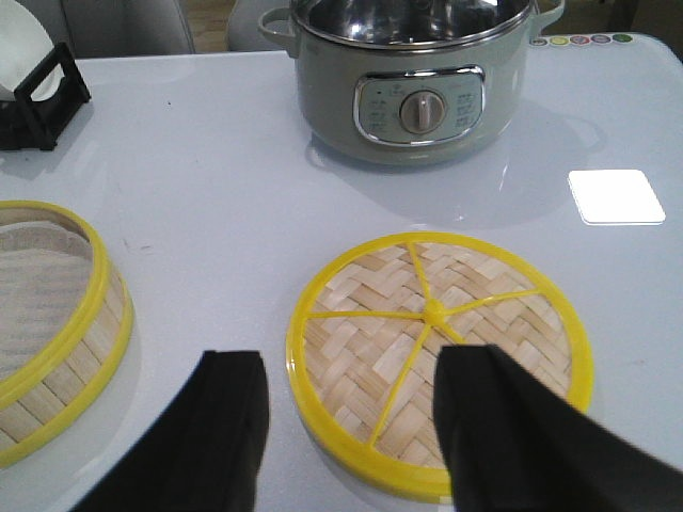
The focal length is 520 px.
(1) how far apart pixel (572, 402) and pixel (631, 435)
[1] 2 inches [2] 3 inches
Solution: [1]
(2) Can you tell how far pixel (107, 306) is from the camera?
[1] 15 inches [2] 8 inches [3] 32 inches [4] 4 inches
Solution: [1]
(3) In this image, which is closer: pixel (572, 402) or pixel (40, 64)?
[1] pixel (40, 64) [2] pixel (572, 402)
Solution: [2]
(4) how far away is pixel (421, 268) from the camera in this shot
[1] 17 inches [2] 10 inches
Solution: [1]
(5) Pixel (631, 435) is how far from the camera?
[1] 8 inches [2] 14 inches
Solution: [2]
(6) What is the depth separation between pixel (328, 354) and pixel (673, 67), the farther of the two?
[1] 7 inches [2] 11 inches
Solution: [2]
